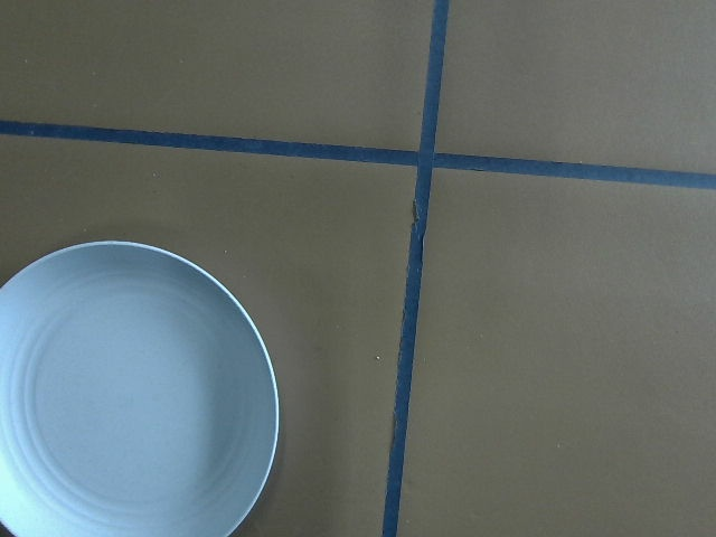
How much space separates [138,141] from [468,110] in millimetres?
240

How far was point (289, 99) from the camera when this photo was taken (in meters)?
0.372

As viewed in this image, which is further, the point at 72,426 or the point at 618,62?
the point at 72,426

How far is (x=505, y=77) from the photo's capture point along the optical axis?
36.2 cm

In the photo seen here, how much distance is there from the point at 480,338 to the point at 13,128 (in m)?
0.377

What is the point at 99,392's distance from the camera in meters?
0.380

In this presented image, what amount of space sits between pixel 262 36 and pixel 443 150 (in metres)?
0.154

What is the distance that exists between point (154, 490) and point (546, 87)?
40.3cm

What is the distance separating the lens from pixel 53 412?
38.1 centimetres

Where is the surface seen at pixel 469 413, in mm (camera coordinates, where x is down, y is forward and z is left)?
(104, 368, -78)

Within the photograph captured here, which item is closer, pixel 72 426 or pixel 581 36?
pixel 581 36

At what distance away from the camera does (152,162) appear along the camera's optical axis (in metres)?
0.379

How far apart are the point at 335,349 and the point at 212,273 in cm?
10.6

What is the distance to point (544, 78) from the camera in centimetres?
36.0

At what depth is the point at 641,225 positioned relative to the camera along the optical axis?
358 millimetres

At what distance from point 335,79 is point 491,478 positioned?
0.305 metres

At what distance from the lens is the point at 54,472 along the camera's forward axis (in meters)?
0.380

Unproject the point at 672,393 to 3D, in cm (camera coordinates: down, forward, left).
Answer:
(8.8, 35.9, -21.8)

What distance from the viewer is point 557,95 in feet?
1.180

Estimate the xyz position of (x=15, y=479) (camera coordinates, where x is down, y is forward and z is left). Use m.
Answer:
(0.154, 0.373, 0.249)
